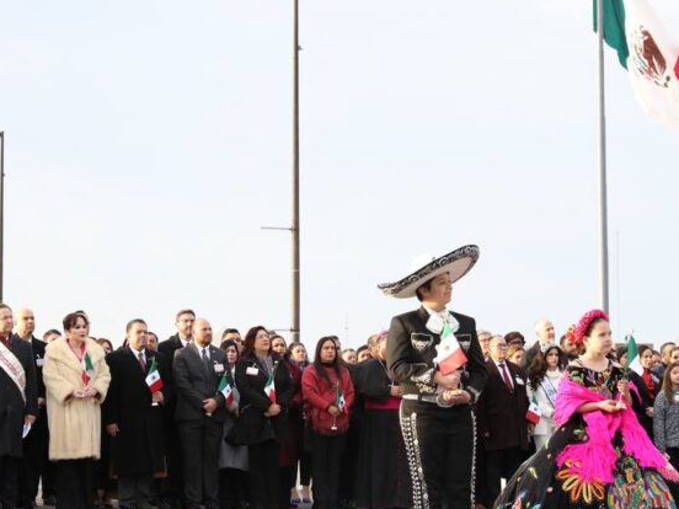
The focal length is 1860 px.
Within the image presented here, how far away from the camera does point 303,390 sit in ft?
70.2

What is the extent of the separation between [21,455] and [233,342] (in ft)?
10.2

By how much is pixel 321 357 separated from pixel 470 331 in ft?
28.2

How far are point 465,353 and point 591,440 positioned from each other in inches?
43.1

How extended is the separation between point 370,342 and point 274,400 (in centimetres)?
210

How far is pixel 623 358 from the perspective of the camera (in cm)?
1611

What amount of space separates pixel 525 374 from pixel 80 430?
17.6ft

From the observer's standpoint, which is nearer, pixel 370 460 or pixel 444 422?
pixel 444 422

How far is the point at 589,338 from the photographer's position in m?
13.2

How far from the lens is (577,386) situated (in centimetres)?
1306

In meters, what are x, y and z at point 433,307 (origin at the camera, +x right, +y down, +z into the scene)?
(0.65, 0.37, 12.91)

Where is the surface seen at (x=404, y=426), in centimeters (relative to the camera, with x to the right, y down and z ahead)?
(45, 120, 1297)

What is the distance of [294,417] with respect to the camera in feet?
72.5

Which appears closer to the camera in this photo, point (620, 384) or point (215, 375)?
point (620, 384)

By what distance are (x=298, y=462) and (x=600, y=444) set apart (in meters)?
10.4

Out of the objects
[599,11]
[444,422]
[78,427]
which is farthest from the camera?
[599,11]

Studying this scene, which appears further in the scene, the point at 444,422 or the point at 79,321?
the point at 79,321

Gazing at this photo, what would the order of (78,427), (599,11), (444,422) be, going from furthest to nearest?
(599,11) → (78,427) → (444,422)

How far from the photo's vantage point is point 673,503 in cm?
1280

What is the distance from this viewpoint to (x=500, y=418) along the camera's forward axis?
21.2m

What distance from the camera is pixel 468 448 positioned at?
12.9 metres

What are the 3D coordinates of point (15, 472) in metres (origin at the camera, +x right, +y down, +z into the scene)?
(-3.35, 2.26, 19.37)

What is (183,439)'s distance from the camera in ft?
67.0
